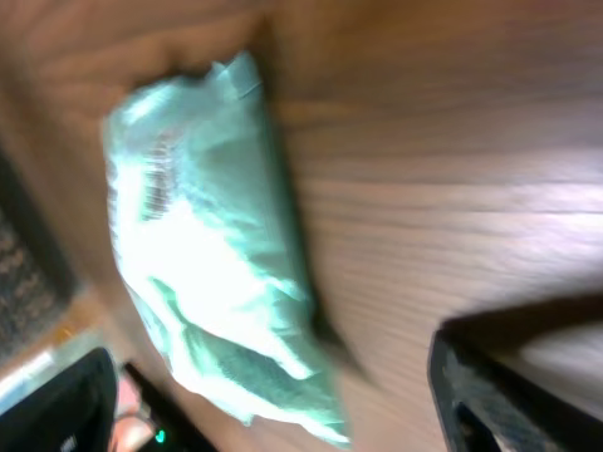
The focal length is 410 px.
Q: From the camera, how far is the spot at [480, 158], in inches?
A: ~2.7 in
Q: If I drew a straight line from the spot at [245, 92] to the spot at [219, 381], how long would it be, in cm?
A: ~9.8 cm
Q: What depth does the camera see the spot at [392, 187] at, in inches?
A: ~3.4 in
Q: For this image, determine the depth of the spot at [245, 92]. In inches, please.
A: ~3.8 in
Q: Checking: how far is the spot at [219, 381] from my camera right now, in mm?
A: ~140 mm
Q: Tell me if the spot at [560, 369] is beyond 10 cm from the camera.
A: No
